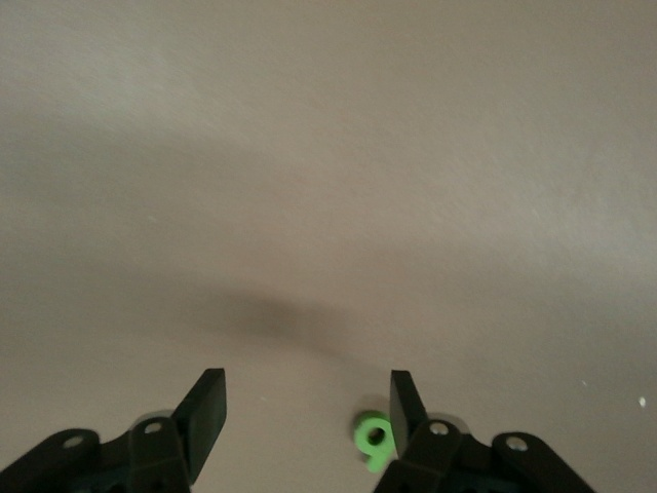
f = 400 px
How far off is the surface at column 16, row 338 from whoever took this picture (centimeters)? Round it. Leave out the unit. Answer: 22
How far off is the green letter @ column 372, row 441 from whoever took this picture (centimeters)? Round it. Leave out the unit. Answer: 22
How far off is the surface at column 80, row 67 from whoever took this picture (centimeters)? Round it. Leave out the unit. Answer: 19
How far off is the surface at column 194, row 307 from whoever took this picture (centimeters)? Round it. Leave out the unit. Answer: 21
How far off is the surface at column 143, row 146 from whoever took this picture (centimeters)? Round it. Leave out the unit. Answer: 20
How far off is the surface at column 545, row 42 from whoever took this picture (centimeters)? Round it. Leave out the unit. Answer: 19
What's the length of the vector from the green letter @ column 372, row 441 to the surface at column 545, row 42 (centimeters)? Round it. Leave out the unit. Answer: 23
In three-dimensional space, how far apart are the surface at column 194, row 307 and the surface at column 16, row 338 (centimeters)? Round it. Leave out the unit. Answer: 10
